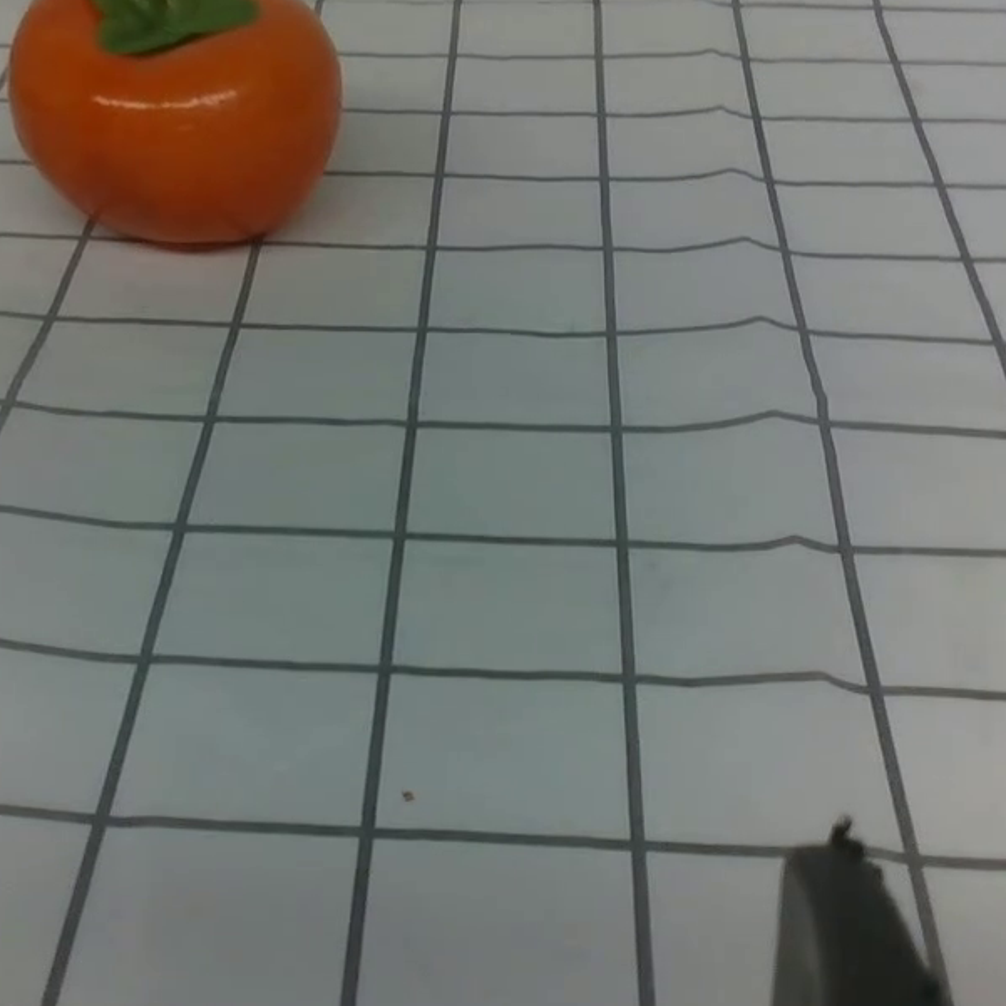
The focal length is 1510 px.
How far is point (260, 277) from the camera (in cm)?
40.4
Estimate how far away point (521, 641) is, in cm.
30.5
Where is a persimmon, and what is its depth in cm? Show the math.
Location: (171, 52)
Opposite edges: (12, 102), (338, 102)
Apparent size = 338 - 12 = 326 px
True size ≈ 8.3 cm
Distance from the camera = focal length · true size / apparent size = 1510 · 8.3 / 326 = 38.4 cm
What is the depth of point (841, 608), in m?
0.309
